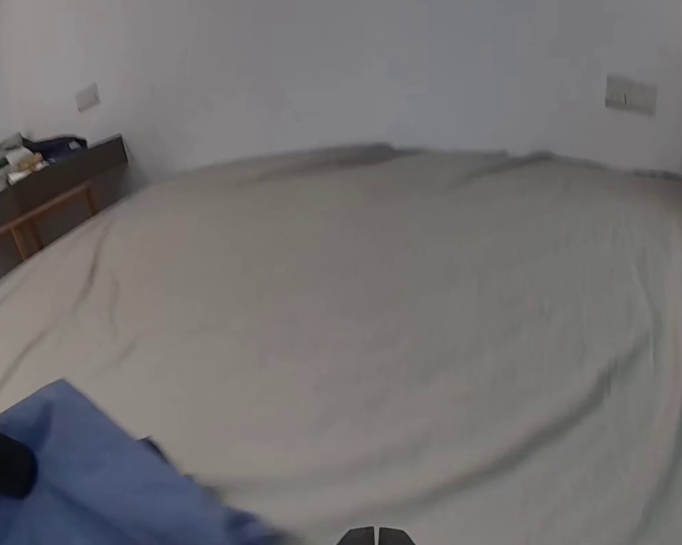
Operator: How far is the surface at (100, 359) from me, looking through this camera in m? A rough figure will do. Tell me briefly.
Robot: Somewhere near 0.4 m.
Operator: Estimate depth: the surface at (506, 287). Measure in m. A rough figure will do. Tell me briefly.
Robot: Approximately 0.4 m.
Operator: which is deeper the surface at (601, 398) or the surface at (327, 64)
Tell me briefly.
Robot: My answer is the surface at (327, 64).
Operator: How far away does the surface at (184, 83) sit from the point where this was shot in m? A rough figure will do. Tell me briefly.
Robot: The surface at (184, 83) sits about 1.4 m away.
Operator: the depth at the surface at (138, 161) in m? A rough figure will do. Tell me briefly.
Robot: I'd estimate 1.7 m.
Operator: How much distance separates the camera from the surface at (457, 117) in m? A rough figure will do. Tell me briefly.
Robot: Its depth is about 1.2 m.
